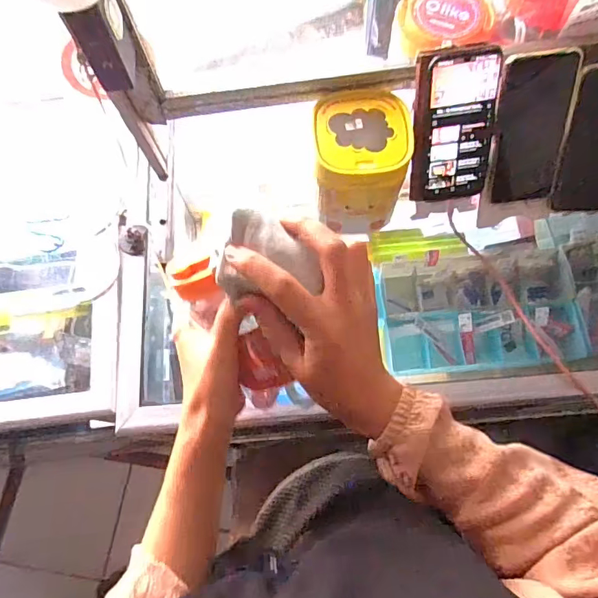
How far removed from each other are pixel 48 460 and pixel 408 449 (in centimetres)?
141.4

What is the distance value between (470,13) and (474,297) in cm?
36.5

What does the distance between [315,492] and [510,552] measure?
16.6 centimetres

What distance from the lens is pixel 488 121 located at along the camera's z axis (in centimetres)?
50.3

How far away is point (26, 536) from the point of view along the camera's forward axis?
1356mm

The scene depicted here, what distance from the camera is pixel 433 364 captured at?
65.9 centimetres

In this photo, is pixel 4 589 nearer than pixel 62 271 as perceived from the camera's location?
No

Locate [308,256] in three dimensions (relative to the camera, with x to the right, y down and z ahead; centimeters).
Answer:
(0.6, -2.9, 31.4)

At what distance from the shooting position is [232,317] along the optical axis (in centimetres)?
33.3

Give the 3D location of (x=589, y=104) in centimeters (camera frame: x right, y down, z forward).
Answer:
(32.3, -21.6, 51.3)

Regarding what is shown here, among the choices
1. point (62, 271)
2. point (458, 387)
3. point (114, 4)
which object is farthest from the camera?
point (62, 271)

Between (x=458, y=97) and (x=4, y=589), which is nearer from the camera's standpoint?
(x=458, y=97)

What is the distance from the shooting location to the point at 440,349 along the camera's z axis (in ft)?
2.201

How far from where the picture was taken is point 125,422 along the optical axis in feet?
1.710

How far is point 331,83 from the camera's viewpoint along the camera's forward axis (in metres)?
0.495

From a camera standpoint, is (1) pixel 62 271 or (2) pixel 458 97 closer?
(2) pixel 458 97

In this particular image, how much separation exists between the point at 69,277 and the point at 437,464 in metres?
0.794

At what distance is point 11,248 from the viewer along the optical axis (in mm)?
1109

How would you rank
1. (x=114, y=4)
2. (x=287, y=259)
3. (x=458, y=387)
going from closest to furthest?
1. (x=287, y=259)
2. (x=114, y=4)
3. (x=458, y=387)

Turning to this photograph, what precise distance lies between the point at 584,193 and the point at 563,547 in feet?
1.353

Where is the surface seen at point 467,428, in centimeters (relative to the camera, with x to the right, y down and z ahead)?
(13.0, 10.0, 35.7)

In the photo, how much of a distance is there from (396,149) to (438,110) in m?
0.062

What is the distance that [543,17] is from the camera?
1.648 ft
